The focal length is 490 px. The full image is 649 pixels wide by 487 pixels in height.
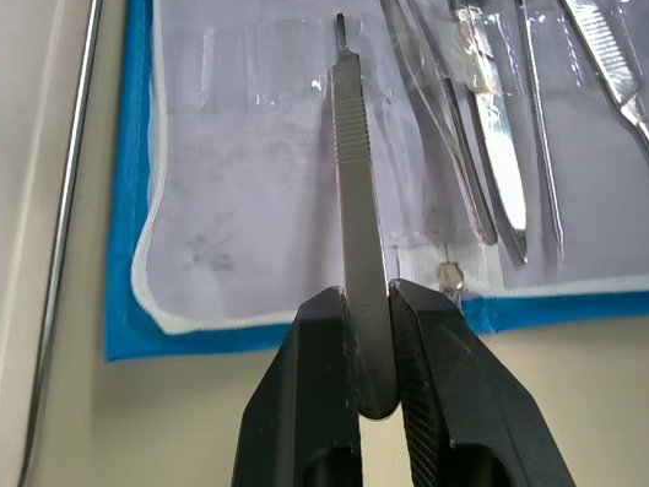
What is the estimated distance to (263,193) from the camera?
14.7cm

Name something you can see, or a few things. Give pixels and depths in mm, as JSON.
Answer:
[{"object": "slim handle", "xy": [351, 190], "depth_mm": 111}]

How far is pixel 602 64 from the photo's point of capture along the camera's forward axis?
0.149 meters

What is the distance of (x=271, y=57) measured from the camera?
0.528 feet

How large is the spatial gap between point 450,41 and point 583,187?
63 millimetres

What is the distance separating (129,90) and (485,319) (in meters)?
0.127

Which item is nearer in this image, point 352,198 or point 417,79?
point 352,198

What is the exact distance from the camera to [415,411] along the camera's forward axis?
0.235 ft

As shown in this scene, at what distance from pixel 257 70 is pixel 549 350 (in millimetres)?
123

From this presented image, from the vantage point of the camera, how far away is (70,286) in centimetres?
14.2

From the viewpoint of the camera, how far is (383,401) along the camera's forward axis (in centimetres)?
8.4

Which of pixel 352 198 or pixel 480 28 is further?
pixel 480 28

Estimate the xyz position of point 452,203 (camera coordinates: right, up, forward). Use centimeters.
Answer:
(3.7, 1.2, 14.0)

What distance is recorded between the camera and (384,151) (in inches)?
5.68

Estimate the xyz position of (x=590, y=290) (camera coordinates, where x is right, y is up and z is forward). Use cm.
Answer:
(7.0, -1.2, 12.5)

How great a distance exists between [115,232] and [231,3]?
0.089 meters

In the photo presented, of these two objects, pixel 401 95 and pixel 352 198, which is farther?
pixel 401 95

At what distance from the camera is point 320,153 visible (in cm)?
14.7
